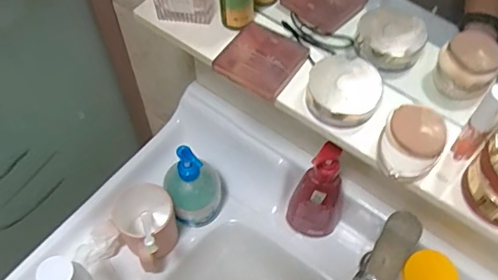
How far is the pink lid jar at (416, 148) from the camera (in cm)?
44.5
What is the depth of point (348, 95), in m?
0.48
